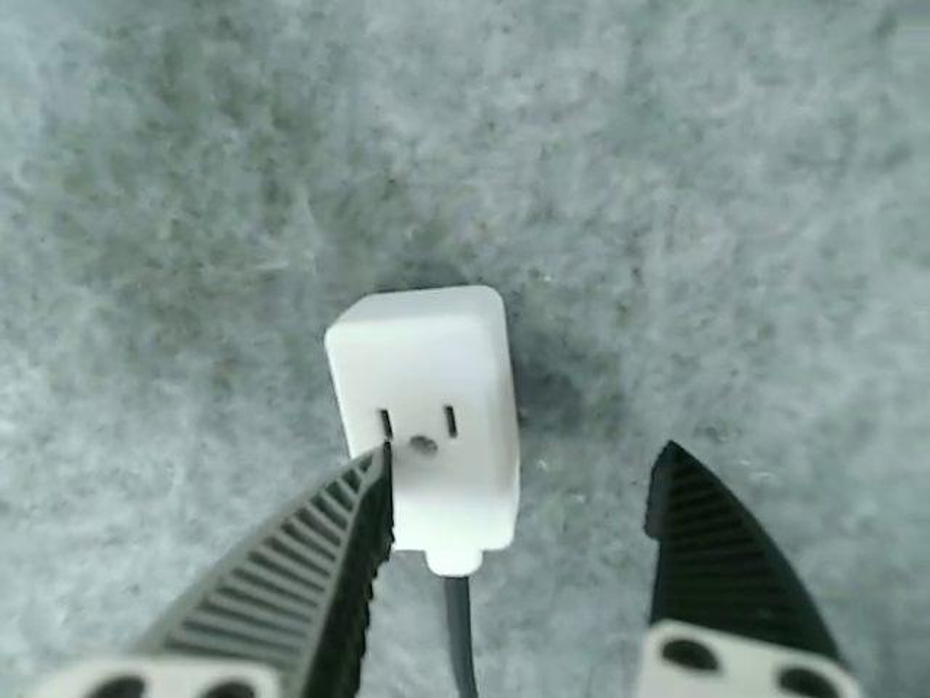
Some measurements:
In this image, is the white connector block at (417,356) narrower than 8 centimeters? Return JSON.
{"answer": true}
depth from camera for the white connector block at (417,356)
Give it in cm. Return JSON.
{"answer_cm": 11.8}
